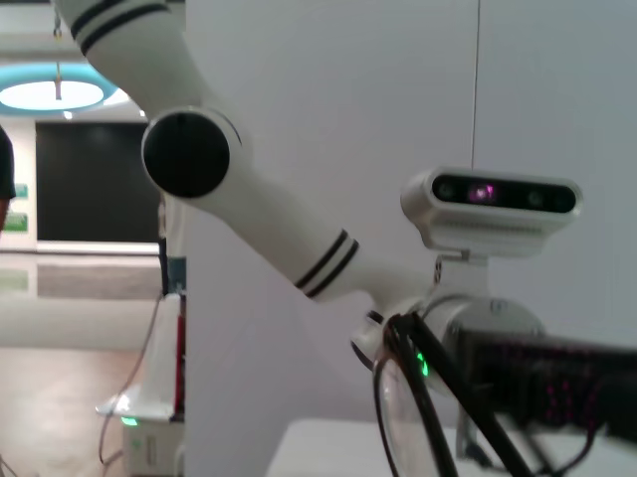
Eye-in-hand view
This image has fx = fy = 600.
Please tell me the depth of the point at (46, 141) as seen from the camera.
Looks like 4.211 metres.
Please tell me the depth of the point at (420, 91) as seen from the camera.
Looks like 0.728 metres.
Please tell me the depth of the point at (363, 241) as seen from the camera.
Looks like 0.751 metres.
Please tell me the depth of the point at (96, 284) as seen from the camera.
Looks like 3.915 metres.
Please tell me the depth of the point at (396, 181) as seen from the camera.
Looks like 0.739 metres.
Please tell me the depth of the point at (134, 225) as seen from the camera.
Looks like 4.144 metres.
